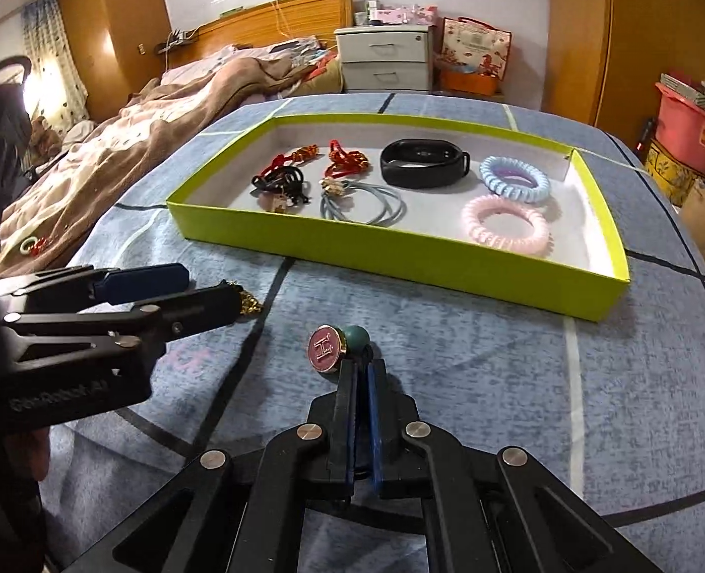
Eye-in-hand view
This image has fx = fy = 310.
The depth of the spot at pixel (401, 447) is 71 mm.
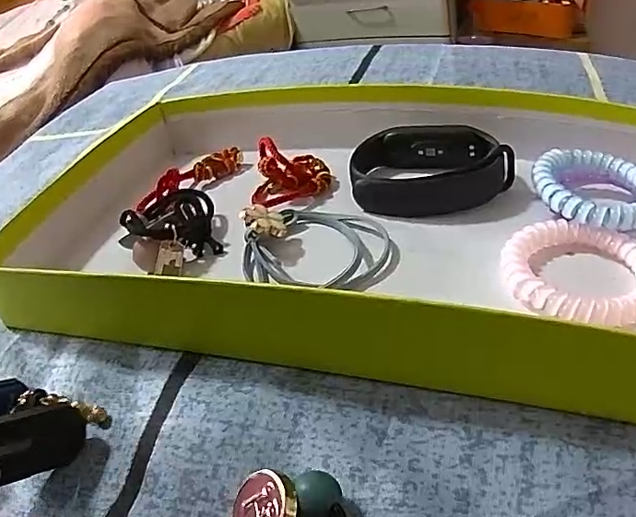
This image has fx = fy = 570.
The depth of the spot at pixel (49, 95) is 763 mm.
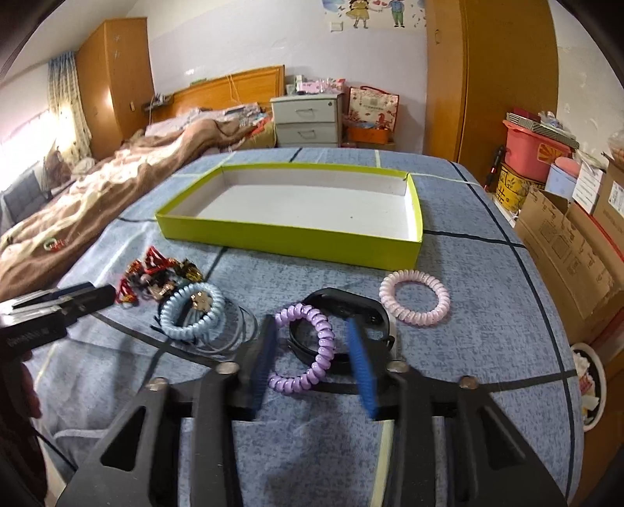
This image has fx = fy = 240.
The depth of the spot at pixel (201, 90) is 1508 mm.
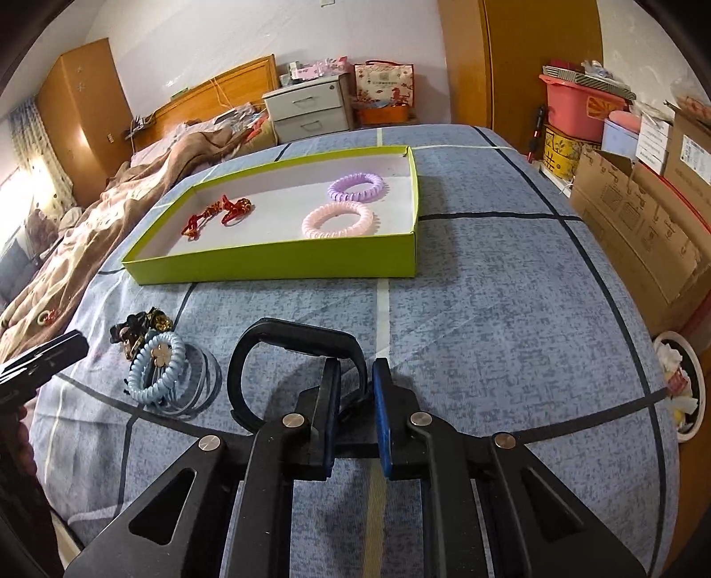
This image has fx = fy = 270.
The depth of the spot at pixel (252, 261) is 170 mm.
